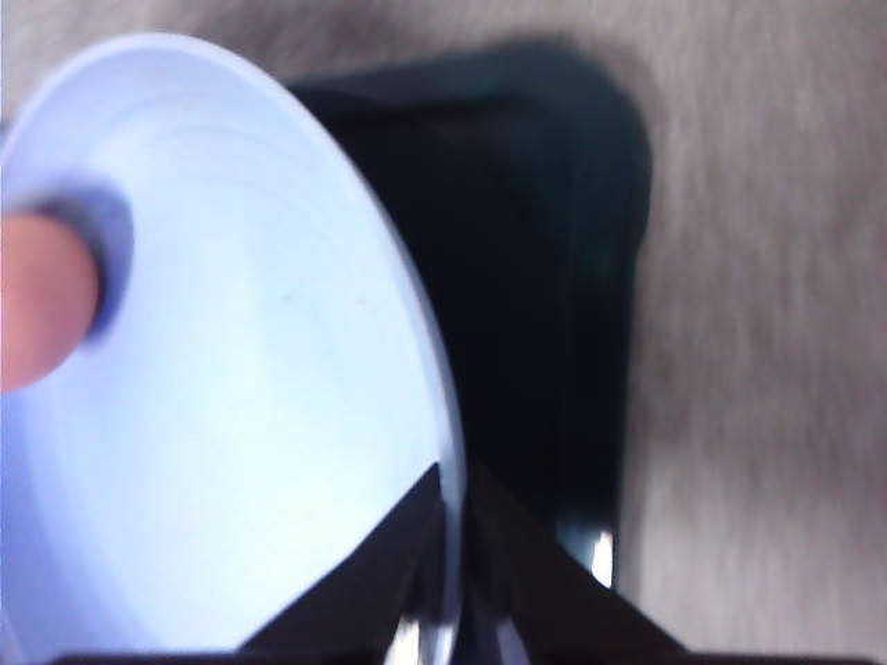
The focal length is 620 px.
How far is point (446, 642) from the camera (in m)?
0.101
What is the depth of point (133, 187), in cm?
17.1
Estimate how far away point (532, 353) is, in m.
0.128
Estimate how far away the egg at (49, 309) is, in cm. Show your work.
Real span ≈ 4.3 cm
Edge pixels: (49, 216), (49, 371)
Span in the image = 371 − 216 = 155 px
Distance from the camera = focal length × real span ÷ span in the image = 620 × 4.3 ÷ 155 = 17.2 cm
